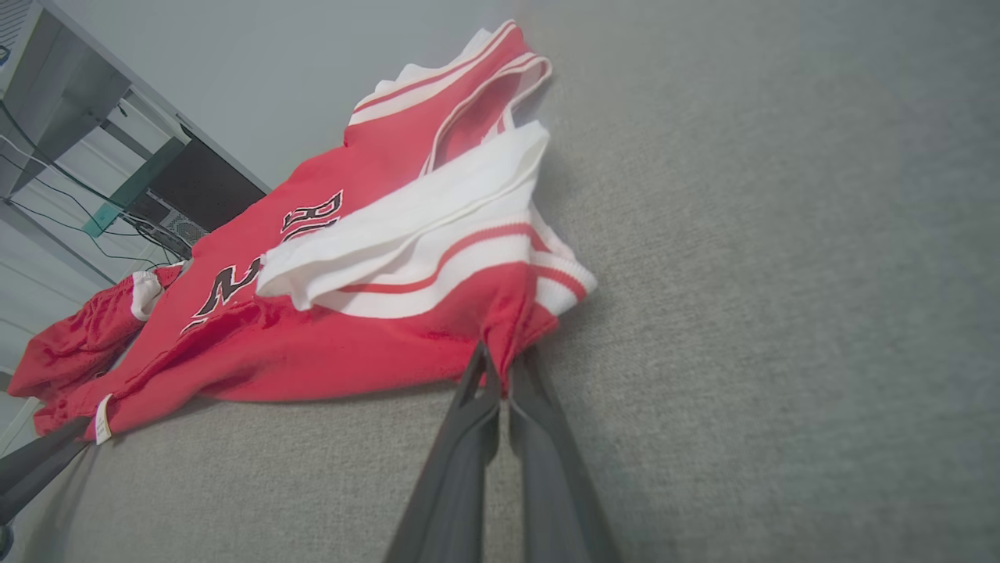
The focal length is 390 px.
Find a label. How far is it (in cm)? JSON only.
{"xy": [102, 431], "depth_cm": 26.5}
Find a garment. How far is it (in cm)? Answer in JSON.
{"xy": [230, 346], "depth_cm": 21.1}
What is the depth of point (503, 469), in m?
0.100
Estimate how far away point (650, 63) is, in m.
0.151
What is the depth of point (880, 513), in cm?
6.3
